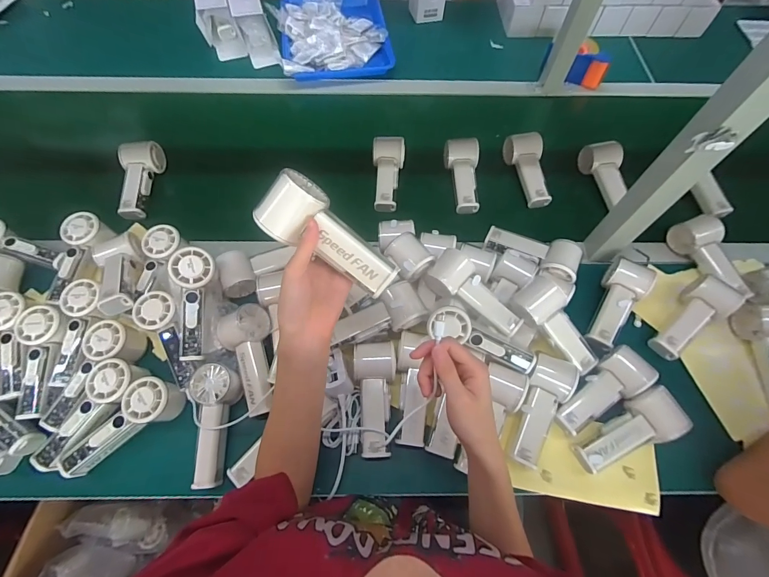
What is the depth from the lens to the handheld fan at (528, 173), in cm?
69.9
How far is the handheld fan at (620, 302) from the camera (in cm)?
57.7
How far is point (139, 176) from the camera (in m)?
0.655
